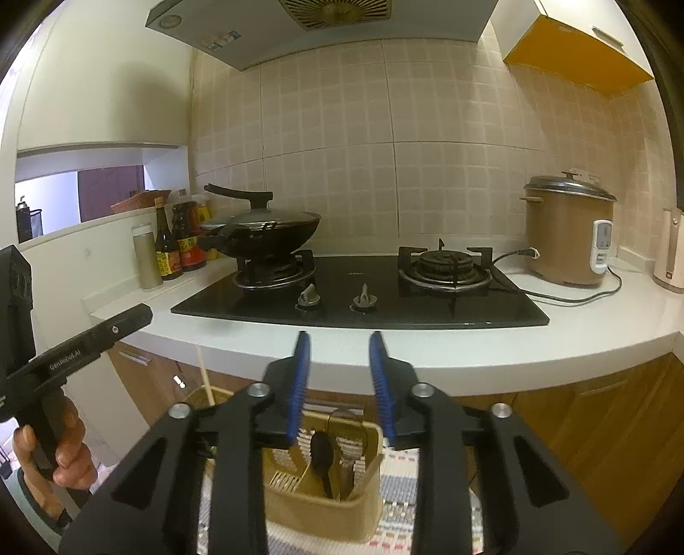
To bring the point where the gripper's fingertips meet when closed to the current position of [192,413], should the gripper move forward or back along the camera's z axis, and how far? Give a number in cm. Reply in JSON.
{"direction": "back", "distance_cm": 6.5}

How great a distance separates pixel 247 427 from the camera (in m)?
0.060

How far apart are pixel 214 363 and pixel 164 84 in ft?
3.442

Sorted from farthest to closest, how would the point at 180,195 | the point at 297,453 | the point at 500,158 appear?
the point at 180,195 → the point at 500,158 → the point at 297,453

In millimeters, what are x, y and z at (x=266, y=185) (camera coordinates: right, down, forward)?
(-262, -324, 865)

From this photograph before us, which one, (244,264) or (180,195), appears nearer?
(244,264)

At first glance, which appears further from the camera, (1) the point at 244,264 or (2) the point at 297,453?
(1) the point at 244,264

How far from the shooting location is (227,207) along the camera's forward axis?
92.3 centimetres

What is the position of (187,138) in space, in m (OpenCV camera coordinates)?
(-0.635, -0.580, 0.849)

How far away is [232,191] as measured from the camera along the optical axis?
1.816 ft

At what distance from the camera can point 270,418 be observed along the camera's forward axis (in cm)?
6.8

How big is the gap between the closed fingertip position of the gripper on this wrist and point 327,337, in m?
0.247

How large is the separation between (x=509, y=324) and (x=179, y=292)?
2.401 ft

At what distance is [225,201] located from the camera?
91.8 centimetres

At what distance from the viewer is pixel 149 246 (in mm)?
613

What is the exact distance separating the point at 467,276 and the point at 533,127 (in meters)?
0.629

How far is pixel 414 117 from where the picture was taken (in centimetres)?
68.6

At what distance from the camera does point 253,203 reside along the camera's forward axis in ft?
1.963

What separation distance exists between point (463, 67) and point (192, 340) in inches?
40.82

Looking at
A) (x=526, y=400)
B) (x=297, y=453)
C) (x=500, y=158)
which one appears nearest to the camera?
(x=297, y=453)

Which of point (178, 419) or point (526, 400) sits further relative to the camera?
point (526, 400)

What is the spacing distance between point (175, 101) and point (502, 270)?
4.213ft

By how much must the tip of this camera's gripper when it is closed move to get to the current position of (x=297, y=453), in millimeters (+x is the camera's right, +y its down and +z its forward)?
(-43, 137, 86)

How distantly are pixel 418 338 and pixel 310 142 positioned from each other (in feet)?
2.360

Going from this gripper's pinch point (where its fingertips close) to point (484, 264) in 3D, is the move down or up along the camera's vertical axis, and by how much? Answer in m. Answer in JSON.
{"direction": "up", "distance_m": 0.067}

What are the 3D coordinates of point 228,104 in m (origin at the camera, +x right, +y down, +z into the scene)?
(-0.433, -0.667, 0.787)

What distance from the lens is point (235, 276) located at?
0.668m
